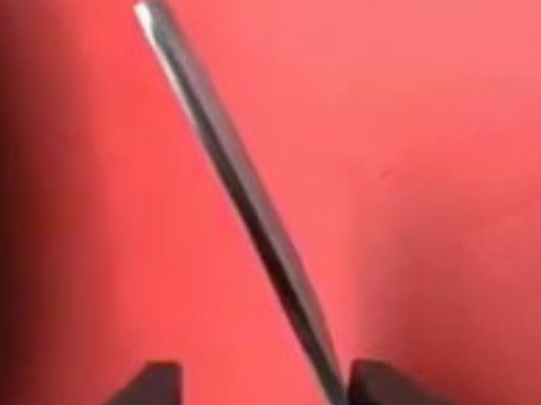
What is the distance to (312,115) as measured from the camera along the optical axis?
0.385 ft

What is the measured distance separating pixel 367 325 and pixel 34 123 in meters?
0.074

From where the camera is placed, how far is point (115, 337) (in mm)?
146

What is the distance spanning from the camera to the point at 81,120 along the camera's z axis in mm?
147

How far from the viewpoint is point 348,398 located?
109 millimetres

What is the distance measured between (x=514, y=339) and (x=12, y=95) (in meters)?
0.099

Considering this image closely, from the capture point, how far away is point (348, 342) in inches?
4.57

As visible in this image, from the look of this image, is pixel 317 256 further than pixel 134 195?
No

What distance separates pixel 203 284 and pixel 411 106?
0.043 m

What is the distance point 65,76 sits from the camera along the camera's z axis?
5.86 inches

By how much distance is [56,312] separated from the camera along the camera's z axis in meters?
0.156

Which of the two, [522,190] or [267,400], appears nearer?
[522,190]

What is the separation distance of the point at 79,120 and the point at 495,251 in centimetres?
7.5

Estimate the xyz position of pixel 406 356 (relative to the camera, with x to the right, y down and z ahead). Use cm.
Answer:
(1.6, 1.9, 11.1)

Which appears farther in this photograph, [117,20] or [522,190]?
[117,20]

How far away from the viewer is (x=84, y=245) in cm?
14.9

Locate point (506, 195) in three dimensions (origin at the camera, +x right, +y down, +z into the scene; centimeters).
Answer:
(2.5, -0.1, 10.1)

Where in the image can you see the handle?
[226, 162]
